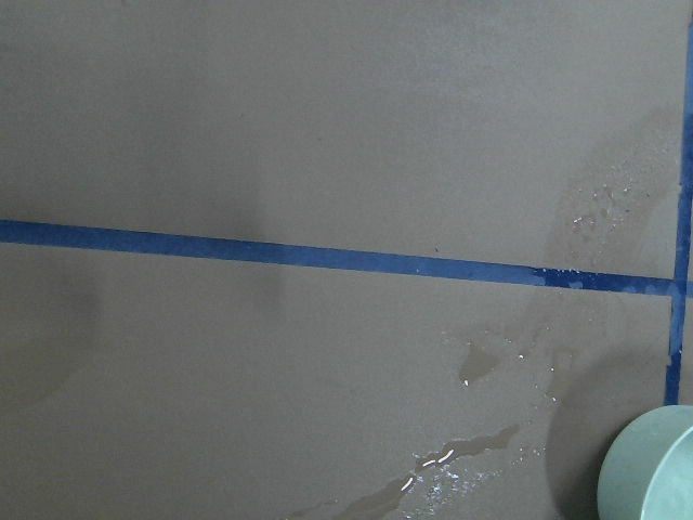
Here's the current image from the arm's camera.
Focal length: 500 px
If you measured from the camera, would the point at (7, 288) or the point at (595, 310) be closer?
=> The point at (7, 288).
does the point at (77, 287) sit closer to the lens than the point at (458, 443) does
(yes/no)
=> Yes.
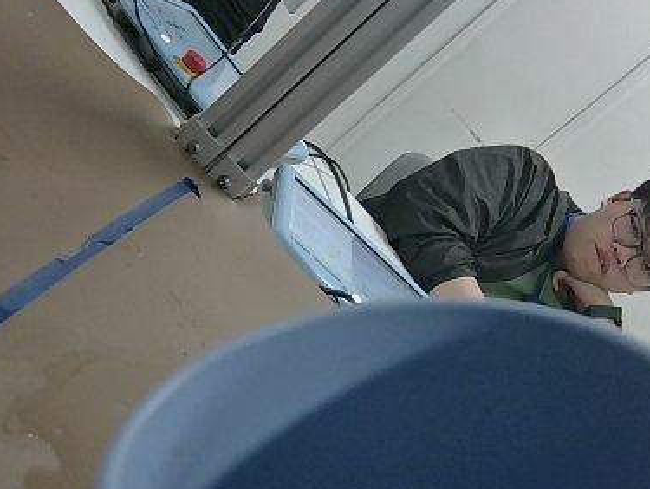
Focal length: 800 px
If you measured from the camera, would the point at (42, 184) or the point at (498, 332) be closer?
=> The point at (498, 332).
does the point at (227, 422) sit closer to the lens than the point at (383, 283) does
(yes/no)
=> Yes.
